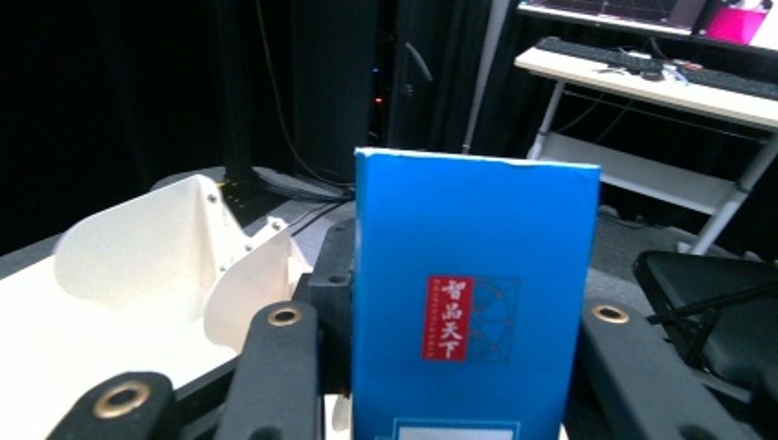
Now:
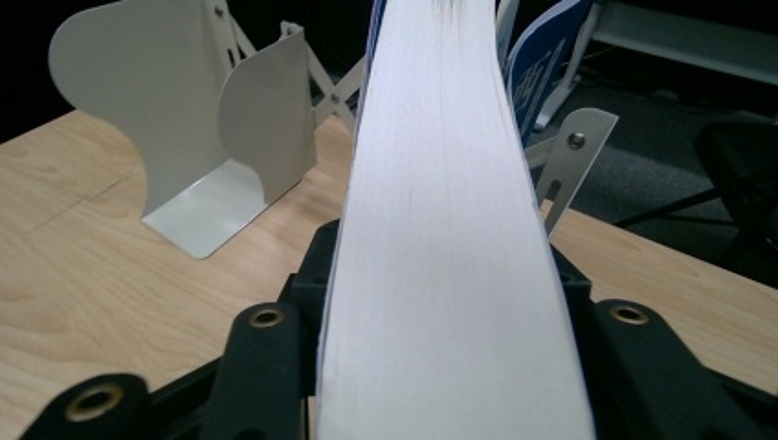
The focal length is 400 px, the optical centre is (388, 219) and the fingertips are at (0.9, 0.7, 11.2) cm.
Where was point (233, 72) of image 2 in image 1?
[222, 276]
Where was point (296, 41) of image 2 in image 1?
[280, 240]
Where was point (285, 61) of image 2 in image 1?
[268, 259]
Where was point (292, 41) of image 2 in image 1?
[276, 239]
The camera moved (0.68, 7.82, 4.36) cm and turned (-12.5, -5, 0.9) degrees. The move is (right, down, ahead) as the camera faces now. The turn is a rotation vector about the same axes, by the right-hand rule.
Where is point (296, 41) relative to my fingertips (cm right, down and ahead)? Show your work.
Match in image 1: (280, 240)
Lens distortion: small
Corrected for the turn = (280, 240) rotated by (12.5, 5, -0.9) degrees = (315, 154)
Shift in y = 154 - 41 = 113 px
Pixels from centre = 154 - 219 = -65 px
Depth = (focal length * move down - pixels from centre * move ahead) / shift = (400 * 7.82 - (-65) * 4.36) / 113 = (3128 - (-283.4)) / 113 = 3411.4 / 113 = 30.2 cm
Right of the camera ≈ -7.0 cm
Down from the camera ≈ -13.6 cm
Offset = (right, down, depth) - fingertips = (-7.0, -13.6, 30.2) - (0.9, 0.7, 11.2) = (-7.9, -14.3, 19.0) cm
Would closing now pinch that exact spot? no
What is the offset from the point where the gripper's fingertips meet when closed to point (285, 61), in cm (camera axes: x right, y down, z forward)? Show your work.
Match in image 1: (268, 259)
Lens distortion: small
Corrected for the turn = (268, 259) rotated by (12.5, 5, -0.9) degrees = (305, 173)
Shift in y = 173 - 61 = 112 px
Pixels from centre = 173 - 219 = -46 px
Depth = (focal length * move down - pixels from centre * move ahead) / shift = (400 * 7.82 - (-46) * 4.36) / 112 = (3128 - (-200.56)) / 112 = 3328.56 / 112 = 29.7 cm
Right of the camera = (x - centre x) * depth / focal length = (285 - 388) * 29.7 / 400 = -7.6 cm
Down from the camera = (y - centre y) * depth / focal length = (61 - 219) * 29.7 / 400 = -11.7 cm
Offset = (right, down, depth) - fingertips = (-7.6, -11.7, 29.7) - (0.9, 0.7, 11.2) = (-8.5, -12.4, 18.5) cm
Would closing now pinch that exact spot? no
